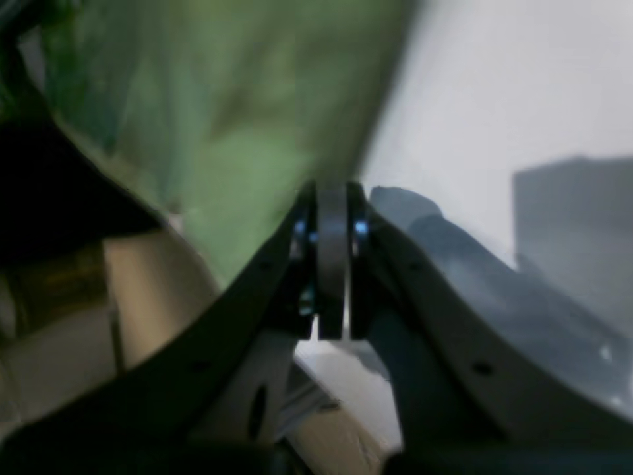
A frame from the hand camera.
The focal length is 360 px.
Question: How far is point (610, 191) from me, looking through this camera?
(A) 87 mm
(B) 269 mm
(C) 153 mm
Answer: A

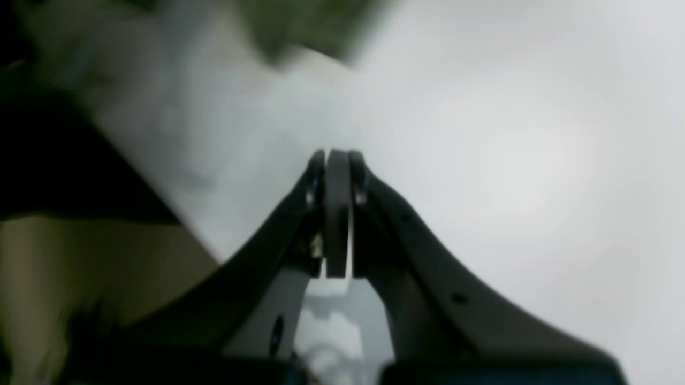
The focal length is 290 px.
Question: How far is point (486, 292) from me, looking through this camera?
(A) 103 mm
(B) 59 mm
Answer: B

